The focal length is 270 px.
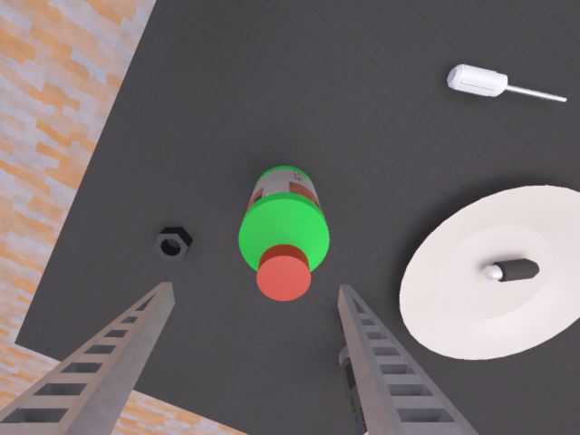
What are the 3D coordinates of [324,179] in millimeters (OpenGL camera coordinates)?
(35, 38, -276)

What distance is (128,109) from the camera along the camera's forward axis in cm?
24.8

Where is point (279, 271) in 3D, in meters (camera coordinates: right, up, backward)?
(-0.006, -0.029, -0.148)

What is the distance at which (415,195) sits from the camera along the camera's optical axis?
28.4 centimetres

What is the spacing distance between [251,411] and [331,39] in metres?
0.496

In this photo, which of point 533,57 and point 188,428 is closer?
point 533,57

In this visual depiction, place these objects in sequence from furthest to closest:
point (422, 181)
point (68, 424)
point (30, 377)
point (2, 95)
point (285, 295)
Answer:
point (30, 377), point (2, 95), point (422, 181), point (285, 295), point (68, 424)

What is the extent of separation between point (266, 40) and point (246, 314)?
297 millimetres

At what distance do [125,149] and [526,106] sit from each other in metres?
0.380

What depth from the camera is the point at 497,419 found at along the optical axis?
17.11 inches

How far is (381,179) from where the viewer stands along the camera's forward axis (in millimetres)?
277

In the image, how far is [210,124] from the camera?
10.00 inches

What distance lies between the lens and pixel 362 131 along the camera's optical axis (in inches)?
10.18

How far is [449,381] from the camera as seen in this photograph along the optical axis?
0.398 meters

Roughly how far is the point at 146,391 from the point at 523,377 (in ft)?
1.806

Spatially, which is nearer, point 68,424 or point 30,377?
point 68,424

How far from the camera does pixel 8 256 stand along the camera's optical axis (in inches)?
42.20
